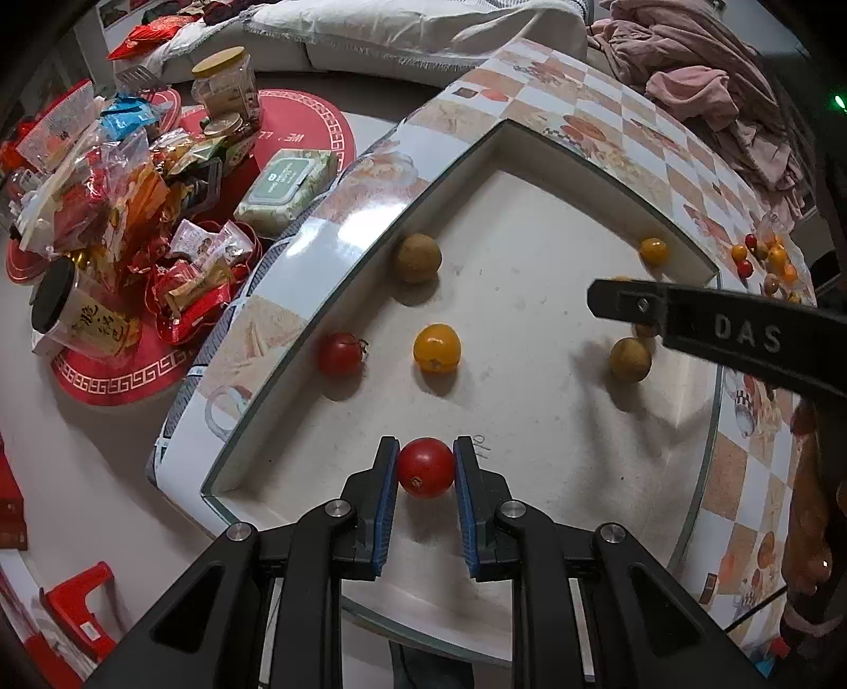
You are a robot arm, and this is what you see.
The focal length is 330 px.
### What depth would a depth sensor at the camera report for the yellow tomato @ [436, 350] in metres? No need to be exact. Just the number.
0.14

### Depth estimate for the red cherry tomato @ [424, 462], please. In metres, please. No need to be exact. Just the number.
0.10

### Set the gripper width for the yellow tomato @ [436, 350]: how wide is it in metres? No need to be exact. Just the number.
0.02

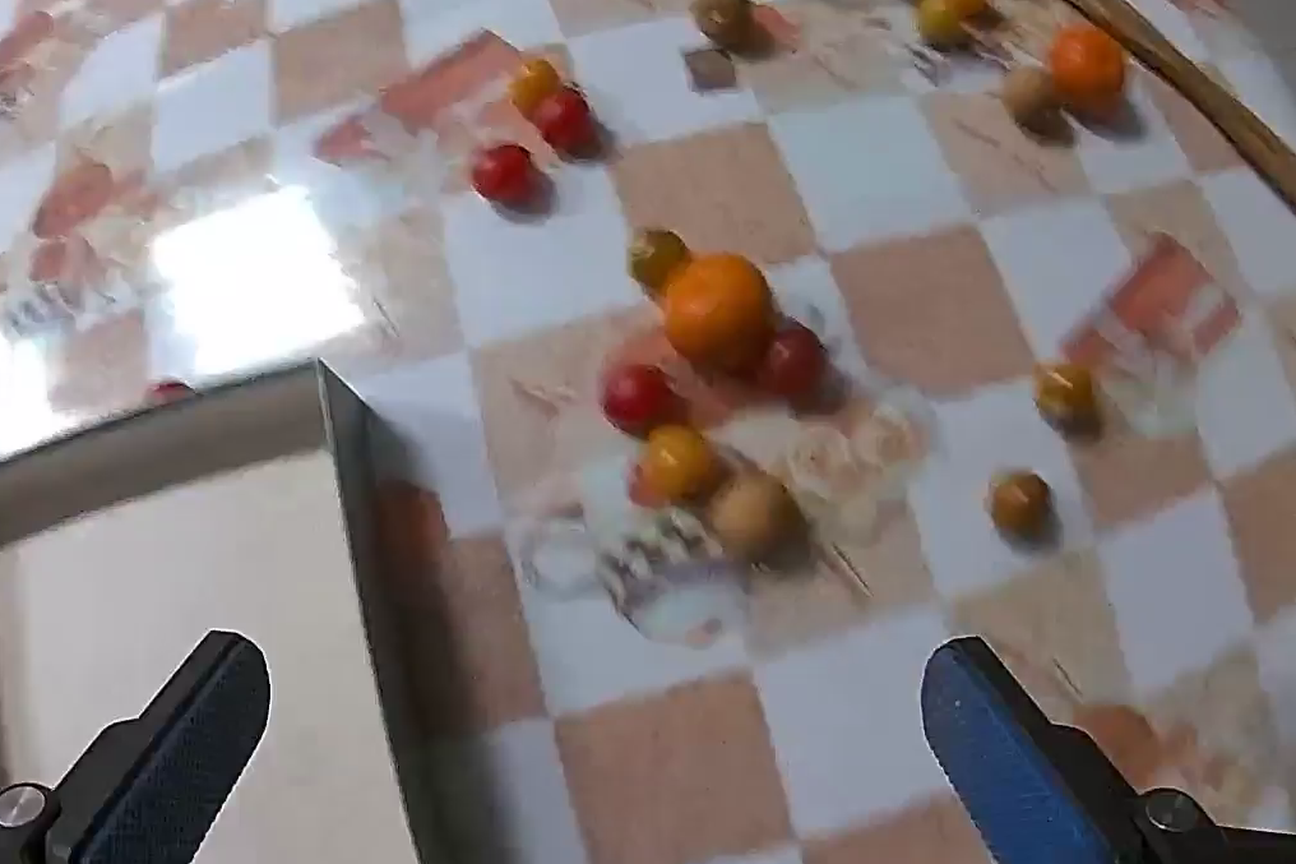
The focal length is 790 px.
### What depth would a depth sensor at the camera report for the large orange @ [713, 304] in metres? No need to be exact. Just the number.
0.23

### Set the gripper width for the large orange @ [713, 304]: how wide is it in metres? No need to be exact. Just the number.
0.03

